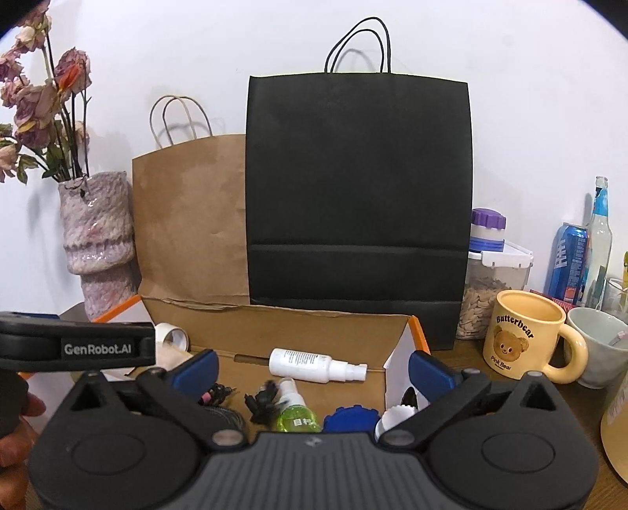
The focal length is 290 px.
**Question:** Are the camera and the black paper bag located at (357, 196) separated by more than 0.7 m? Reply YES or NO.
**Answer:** NO

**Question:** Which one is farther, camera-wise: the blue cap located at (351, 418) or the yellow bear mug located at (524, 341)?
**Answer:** the yellow bear mug

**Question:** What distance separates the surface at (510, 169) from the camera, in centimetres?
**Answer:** 36.7 cm

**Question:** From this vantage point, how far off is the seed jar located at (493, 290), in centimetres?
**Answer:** 32.3 cm

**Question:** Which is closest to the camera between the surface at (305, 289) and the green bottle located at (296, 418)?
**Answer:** the green bottle located at (296, 418)

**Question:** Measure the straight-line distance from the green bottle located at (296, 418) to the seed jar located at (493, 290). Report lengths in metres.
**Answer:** 0.284 m

